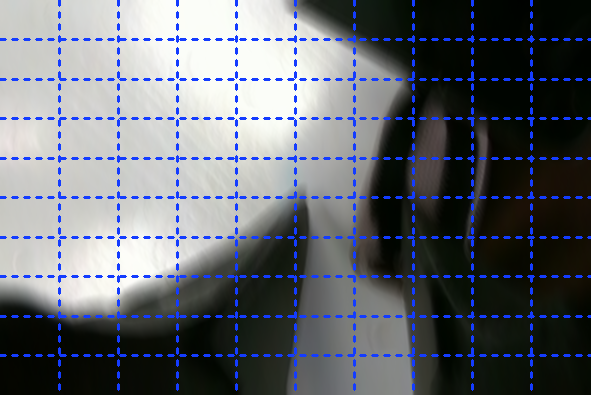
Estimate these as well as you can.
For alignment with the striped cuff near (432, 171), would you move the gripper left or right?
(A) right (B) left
(A) right
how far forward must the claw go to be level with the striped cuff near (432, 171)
0.008 m
